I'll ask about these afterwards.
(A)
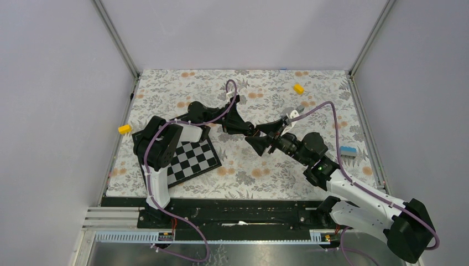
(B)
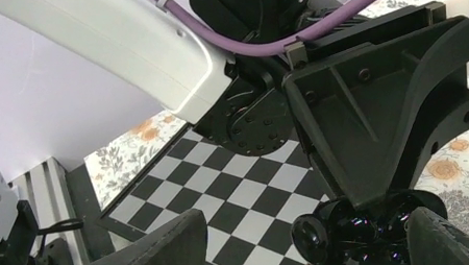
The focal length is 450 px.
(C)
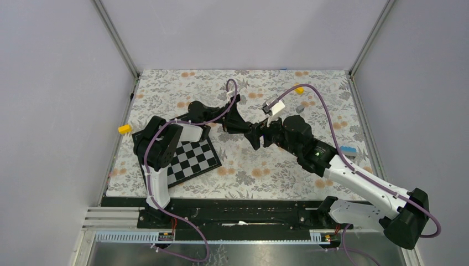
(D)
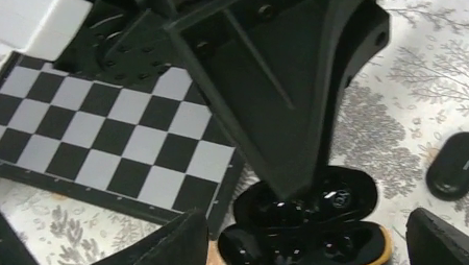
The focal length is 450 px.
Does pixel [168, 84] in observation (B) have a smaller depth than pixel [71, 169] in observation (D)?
Yes.
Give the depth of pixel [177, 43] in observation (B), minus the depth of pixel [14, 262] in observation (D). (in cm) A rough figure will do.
-17 cm.
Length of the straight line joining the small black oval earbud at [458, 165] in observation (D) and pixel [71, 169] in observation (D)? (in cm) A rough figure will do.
Approximately 36 cm.
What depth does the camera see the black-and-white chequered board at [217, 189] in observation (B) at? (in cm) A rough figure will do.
Approximately 54 cm.
